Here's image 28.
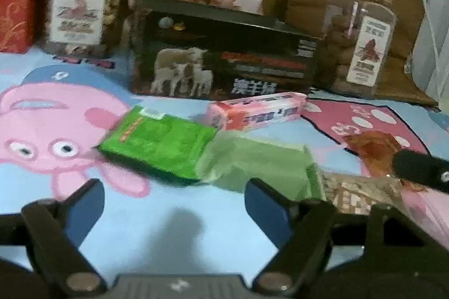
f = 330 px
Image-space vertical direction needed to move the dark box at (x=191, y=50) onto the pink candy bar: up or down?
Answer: down
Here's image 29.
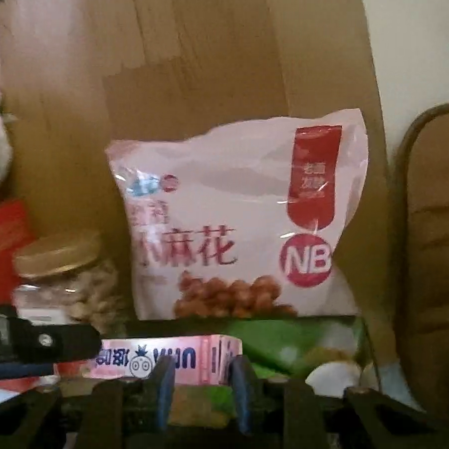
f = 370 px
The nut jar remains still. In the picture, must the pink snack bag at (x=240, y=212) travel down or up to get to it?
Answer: down
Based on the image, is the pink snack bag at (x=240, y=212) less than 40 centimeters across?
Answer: yes
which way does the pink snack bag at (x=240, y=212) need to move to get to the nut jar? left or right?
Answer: left
